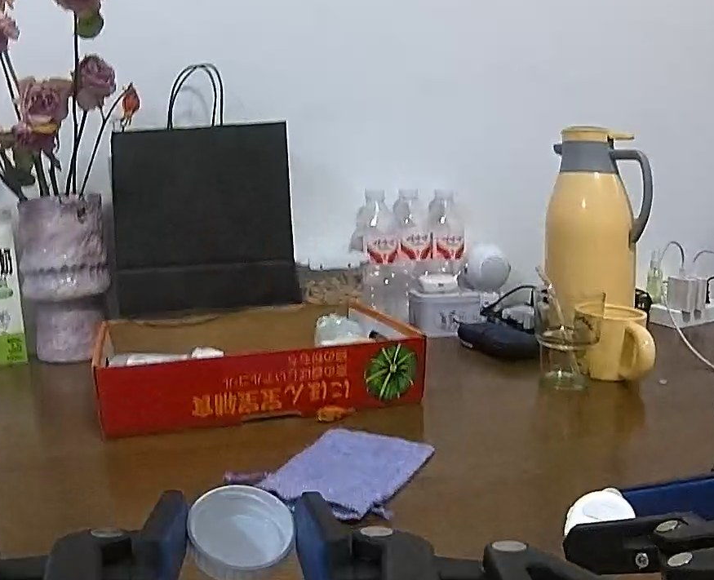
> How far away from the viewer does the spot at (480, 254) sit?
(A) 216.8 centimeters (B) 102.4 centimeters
B
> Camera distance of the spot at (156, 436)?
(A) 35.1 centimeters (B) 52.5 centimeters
B
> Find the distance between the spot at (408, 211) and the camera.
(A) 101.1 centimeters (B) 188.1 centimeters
A
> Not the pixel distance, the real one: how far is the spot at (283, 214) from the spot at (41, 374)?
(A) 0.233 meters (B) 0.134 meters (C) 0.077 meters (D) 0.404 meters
D
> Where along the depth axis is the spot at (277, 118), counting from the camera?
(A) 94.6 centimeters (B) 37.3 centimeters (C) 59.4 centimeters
A
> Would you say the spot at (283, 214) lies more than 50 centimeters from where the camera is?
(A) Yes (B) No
A
